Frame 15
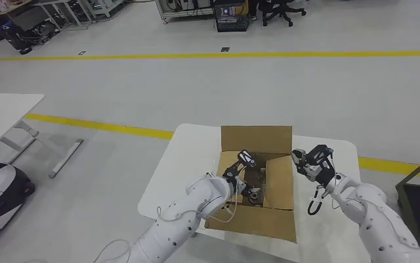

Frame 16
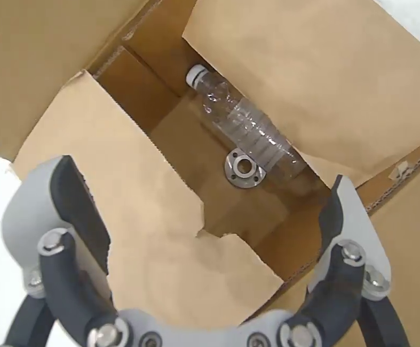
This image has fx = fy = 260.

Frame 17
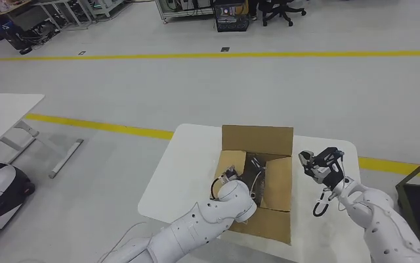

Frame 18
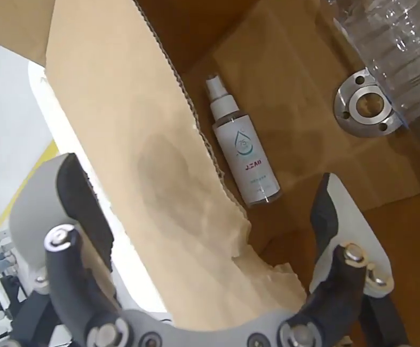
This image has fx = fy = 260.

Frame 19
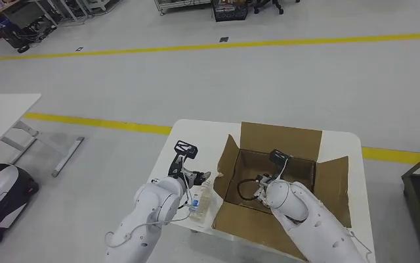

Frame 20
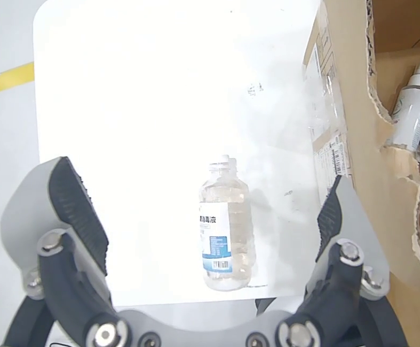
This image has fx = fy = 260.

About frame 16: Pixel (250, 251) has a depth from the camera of 17.9 centimetres.
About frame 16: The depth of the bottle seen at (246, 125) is 31.5 centimetres.
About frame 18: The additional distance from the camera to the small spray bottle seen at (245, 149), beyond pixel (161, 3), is 7.6 centimetres.
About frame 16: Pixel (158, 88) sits 30.5 centimetres from the camera.
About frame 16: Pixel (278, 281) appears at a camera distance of 17.5 centimetres.
